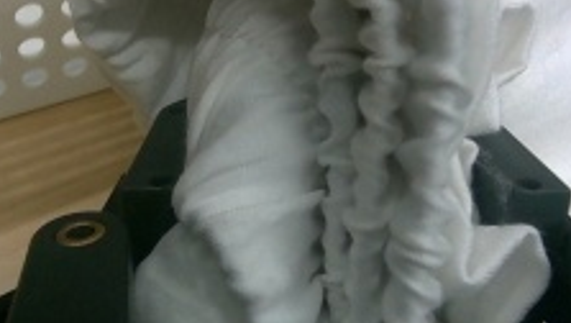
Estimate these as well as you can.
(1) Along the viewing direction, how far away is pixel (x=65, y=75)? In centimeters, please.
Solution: 20.6 cm
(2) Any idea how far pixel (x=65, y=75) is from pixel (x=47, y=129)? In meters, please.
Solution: 0.023 m
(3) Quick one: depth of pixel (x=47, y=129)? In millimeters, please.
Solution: 212 mm
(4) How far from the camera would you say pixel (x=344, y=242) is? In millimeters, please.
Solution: 73 mm
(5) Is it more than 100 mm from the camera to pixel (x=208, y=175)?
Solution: no
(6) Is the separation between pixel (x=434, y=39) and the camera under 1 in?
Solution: no
